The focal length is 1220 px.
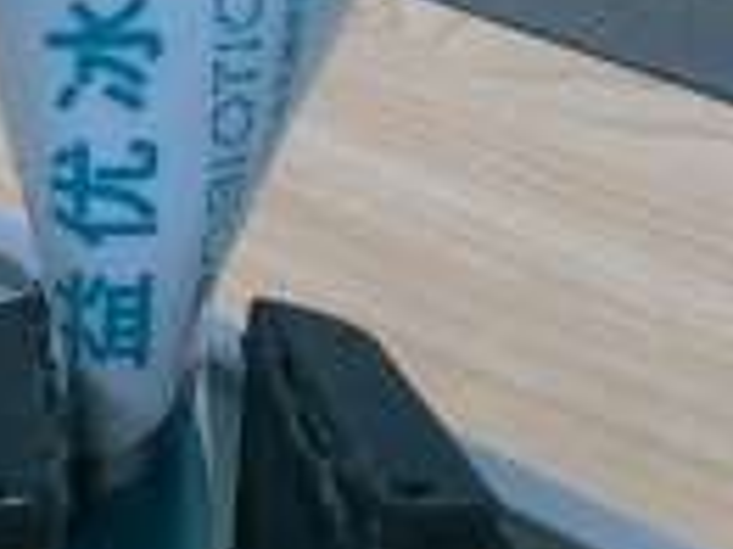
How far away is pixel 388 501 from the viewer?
7.7cm

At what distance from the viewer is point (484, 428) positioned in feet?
0.922

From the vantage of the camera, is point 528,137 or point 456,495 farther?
point 528,137

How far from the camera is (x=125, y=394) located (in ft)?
0.292

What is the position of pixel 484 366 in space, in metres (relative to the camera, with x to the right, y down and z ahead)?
(0.025, 0.021, 0.293)

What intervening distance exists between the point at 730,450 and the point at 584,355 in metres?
0.036

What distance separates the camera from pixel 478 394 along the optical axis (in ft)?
0.943

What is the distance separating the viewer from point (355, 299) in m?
0.300

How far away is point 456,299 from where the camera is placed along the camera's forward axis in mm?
305

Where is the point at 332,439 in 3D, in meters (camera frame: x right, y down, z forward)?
(-0.003, 0.011, 0.085)

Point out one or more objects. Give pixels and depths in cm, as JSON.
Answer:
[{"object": "toothpaste tube", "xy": [176, 19], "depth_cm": 8.0}]

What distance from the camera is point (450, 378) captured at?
0.289m

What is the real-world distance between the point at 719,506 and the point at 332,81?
15.0 cm

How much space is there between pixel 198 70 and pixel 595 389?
0.738ft

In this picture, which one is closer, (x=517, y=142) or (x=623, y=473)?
(x=623, y=473)

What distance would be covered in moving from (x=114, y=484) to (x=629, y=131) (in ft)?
0.940

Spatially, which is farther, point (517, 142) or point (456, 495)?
point (517, 142)

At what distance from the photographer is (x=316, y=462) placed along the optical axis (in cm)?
8.4
